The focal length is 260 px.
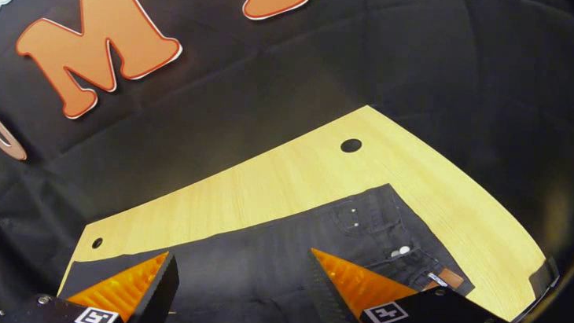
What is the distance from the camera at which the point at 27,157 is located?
45.6 cm

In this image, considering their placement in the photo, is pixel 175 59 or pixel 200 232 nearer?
pixel 175 59

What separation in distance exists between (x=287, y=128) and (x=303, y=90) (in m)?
0.129

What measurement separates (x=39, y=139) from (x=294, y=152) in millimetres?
741

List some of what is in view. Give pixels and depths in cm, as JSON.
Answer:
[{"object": "jeans", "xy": [264, 296], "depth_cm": 35.6}]

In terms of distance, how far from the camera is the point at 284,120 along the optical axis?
2.192ft

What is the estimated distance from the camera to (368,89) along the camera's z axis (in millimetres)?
686

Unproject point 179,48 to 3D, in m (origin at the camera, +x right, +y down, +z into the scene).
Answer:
(-0.213, -0.268, 0.436)

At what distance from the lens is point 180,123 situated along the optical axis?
0.568m

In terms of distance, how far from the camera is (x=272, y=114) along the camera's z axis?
2.100ft

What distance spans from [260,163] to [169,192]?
12.21 inches

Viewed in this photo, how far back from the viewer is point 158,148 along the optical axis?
0.595 m

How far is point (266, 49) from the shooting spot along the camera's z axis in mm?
510

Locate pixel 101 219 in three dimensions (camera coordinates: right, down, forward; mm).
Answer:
(-657, 261, 713)

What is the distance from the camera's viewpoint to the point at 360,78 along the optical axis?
0.652 meters

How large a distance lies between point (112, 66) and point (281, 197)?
0.503 metres

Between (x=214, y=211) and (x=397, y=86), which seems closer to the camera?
(x=214, y=211)
